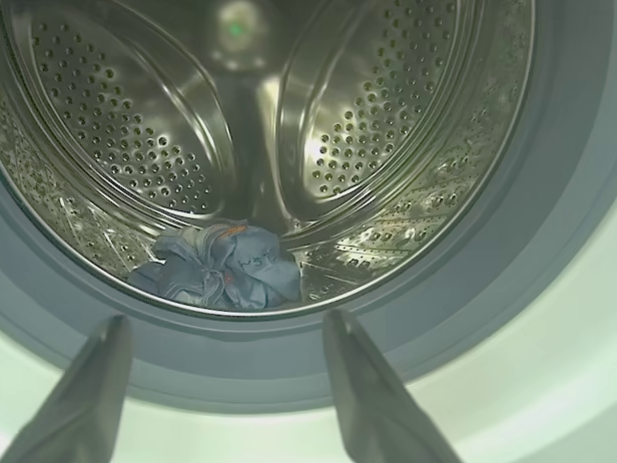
<question>How much distance separates the camera from the drum at (121, 118)?</question>
<answer>52.8cm</answer>
<question>Depth estimate for the surface at (481, 388), please.</question>
<answer>29.0cm</answer>
<question>Range to the surface at (458, 385)?</question>
<answer>28.8cm</answer>
